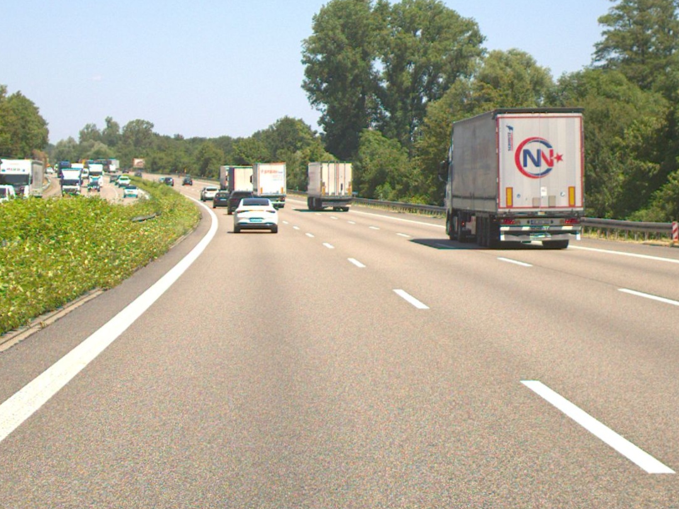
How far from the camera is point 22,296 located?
25026 mm

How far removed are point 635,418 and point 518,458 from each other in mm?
2612

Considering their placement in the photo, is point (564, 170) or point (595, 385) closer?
point (595, 385)

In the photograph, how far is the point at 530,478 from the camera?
11720 millimetres

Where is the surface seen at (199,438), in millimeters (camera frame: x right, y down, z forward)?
(-881, 1155, 13636)

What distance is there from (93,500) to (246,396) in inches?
224

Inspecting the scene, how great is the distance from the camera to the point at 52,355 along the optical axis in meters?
20.6

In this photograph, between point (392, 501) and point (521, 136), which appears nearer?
point (392, 501)

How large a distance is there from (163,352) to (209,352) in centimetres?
44

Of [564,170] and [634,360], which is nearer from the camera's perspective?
[634,360]

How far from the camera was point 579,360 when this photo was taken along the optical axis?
20.1 metres

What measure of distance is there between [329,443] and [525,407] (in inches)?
105

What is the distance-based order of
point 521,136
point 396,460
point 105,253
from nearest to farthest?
point 396,460 < point 105,253 < point 521,136

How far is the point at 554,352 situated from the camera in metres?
21.0

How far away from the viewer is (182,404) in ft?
52.0

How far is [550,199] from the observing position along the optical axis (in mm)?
61309

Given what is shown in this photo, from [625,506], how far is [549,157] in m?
51.1

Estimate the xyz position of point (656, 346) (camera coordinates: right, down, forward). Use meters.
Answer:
(3.24, 0.93, 22.18)

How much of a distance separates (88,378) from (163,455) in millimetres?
5262

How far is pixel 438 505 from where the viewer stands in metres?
10.7

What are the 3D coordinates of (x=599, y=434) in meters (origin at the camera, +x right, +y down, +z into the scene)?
(1.68, 1.15, 13.94)

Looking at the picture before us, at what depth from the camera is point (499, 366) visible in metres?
19.4

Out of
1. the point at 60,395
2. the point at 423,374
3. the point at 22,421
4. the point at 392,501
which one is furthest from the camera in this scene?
the point at 423,374
